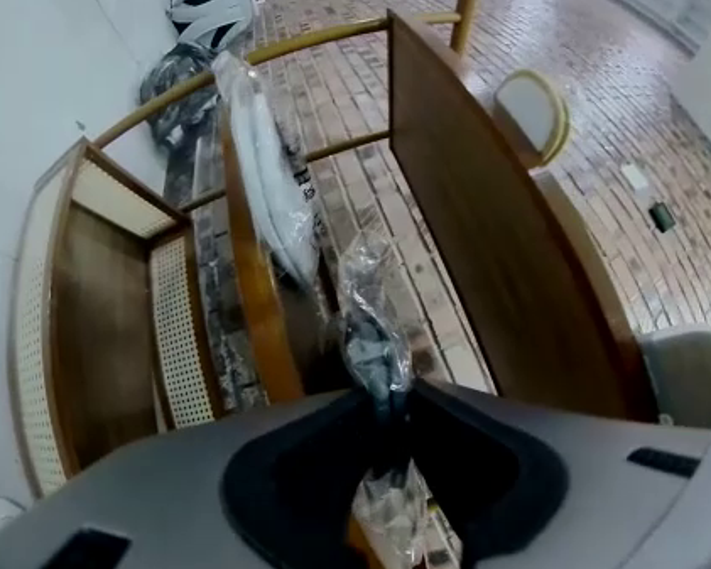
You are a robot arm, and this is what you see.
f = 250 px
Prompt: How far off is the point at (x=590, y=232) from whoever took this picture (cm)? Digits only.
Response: 47.2

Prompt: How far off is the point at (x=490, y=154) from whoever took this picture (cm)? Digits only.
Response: 18.2

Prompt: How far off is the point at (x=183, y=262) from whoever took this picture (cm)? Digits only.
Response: 48.1

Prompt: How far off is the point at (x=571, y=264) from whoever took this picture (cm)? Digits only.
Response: 14.1

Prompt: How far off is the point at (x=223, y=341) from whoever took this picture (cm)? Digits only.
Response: 51.9

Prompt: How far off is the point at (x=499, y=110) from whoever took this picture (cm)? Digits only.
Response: 15.8

